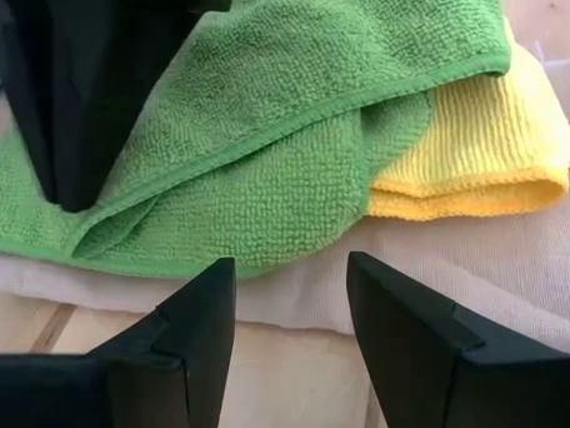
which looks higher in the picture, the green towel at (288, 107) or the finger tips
The green towel at (288, 107).
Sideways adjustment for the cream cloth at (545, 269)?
0.097 m right.
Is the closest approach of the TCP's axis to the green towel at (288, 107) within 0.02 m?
No.
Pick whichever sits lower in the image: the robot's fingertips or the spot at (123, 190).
The robot's fingertips.
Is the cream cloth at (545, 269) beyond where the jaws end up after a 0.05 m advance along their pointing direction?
No.
